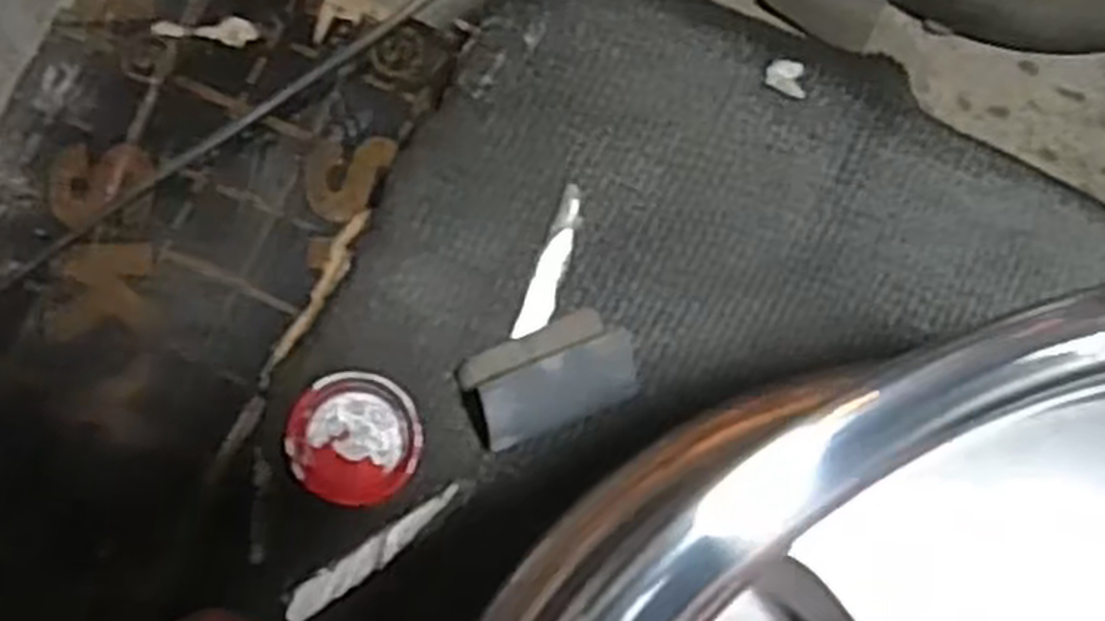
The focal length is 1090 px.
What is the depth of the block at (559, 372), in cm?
38.7
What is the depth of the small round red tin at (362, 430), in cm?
38.7
